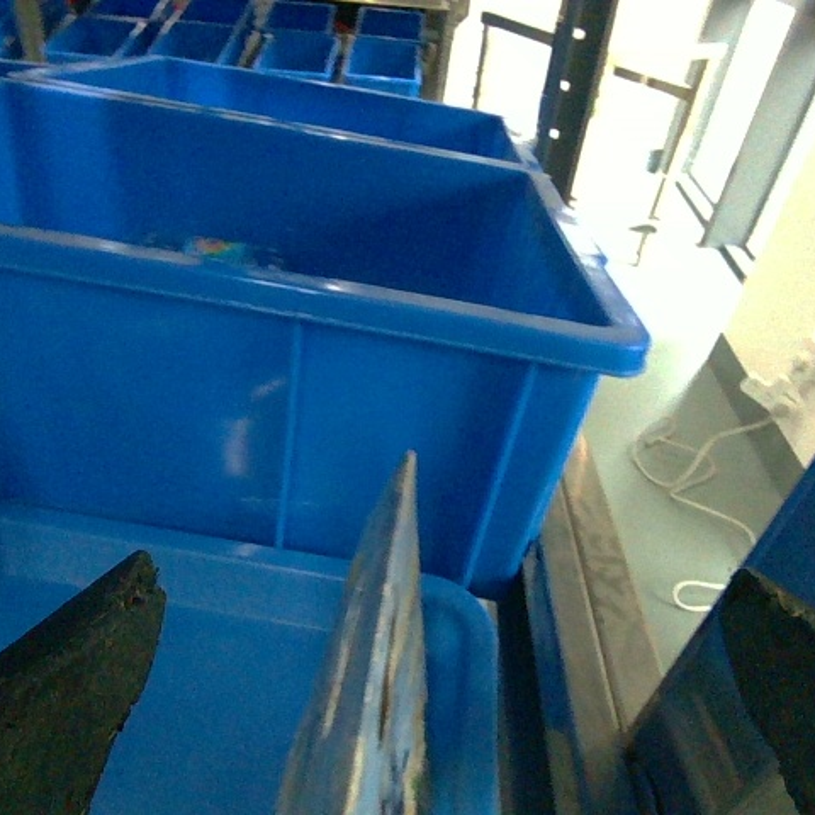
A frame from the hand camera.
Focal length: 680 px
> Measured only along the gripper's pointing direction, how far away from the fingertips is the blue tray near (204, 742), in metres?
0.104 metres
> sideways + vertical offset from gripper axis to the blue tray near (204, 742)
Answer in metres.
0.088 metres left, 0.195 metres down
